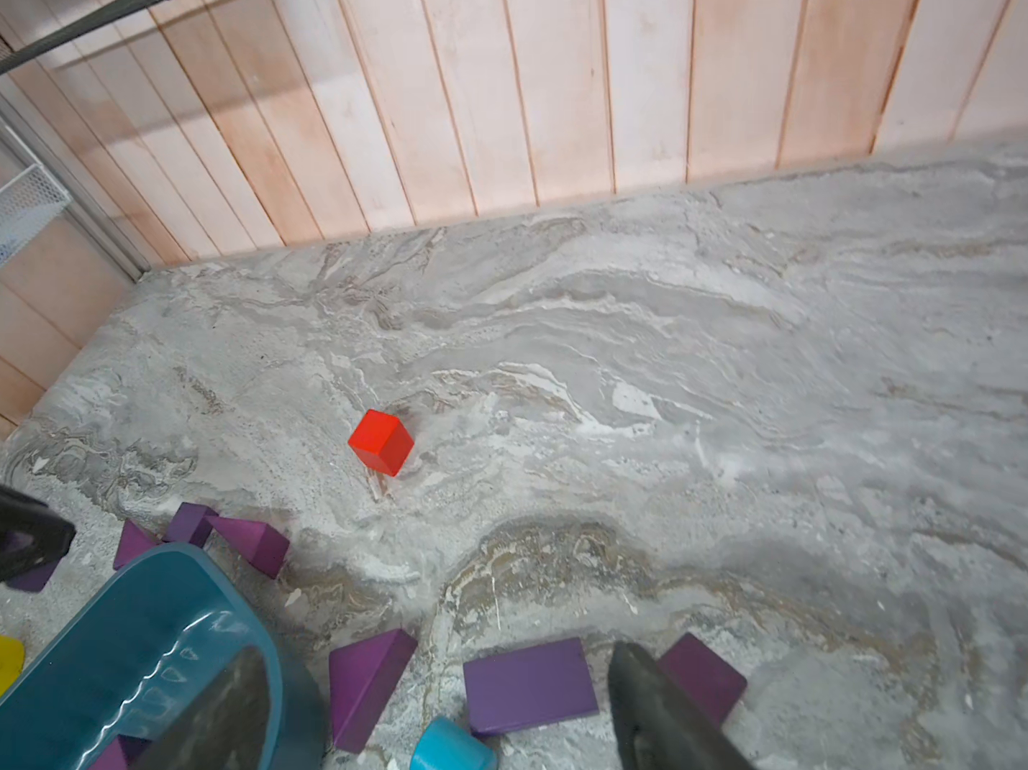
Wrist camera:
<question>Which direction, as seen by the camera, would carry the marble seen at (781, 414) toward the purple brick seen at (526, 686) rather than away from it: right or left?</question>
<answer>Left.</answer>
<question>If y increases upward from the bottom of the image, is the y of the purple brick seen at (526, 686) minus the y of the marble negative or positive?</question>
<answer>Negative.</answer>
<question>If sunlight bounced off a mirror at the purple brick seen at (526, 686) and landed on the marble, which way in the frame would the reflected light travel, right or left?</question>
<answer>Right.</answer>
